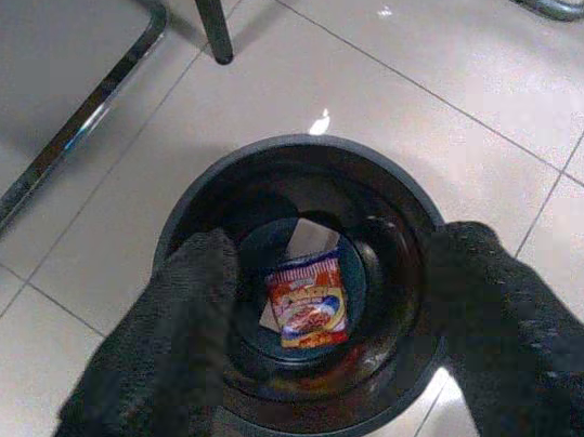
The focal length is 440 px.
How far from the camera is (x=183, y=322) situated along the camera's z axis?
6.8cm

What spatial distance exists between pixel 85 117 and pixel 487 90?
62.3cm

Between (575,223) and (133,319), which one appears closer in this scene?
(133,319)

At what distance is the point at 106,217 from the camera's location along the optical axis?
0.639 m

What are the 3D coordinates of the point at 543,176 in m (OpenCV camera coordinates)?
(0.390, -0.065, 0.666)

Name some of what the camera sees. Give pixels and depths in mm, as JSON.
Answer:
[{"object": "small white scrap", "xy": [311, 237], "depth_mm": 624}]

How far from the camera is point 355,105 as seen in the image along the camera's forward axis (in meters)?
0.676

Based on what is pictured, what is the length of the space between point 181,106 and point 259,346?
376 mm

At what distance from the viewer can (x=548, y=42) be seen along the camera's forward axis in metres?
0.705

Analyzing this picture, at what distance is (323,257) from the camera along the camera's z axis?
61.6 cm

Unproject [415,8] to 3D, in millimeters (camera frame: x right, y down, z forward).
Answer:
(204, -348, 708)

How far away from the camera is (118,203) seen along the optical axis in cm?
64.3

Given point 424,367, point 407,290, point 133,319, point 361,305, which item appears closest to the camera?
point 133,319

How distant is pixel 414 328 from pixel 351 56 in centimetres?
45.2

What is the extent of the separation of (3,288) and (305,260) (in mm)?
428

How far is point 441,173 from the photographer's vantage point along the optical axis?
2.169 feet

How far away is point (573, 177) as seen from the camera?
0.668 m

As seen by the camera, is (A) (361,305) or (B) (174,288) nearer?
(B) (174,288)
